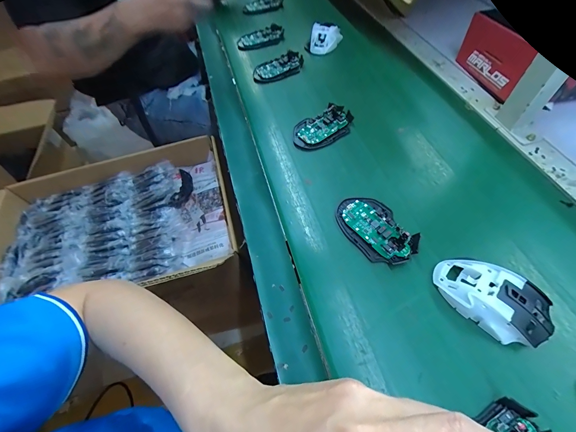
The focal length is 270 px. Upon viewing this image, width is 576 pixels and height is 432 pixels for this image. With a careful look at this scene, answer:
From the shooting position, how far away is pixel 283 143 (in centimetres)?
47.5

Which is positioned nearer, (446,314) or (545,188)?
(446,314)

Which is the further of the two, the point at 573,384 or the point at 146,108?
the point at 146,108

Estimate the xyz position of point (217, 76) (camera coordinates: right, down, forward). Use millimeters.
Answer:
(-153, -302, 586)

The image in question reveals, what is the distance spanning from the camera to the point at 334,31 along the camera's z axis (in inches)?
24.22

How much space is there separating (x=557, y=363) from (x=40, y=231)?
0.965 meters

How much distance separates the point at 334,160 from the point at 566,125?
1.307 feet

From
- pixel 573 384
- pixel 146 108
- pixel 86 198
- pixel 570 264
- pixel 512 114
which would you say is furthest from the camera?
pixel 146 108

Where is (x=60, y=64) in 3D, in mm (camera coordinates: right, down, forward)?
(-476, -317, 570)

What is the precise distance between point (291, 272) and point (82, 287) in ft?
0.722

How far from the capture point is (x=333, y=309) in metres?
0.319

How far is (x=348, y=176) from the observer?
1.384ft

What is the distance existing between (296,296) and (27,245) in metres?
0.696

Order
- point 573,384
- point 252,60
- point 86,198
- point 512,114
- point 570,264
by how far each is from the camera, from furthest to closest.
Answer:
point 86,198
point 252,60
point 512,114
point 570,264
point 573,384

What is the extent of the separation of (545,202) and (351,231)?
28.8cm

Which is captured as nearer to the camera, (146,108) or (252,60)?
(252,60)

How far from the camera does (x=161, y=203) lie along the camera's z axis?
0.681 meters

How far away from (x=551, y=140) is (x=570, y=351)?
0.337 meters

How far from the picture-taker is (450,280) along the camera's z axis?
315 millimetres

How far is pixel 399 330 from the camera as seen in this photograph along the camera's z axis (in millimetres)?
301

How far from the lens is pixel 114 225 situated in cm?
64.3

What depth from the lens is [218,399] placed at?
0.155 metres

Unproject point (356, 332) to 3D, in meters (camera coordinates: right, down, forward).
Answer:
(0.076, 0.130, 0.304)
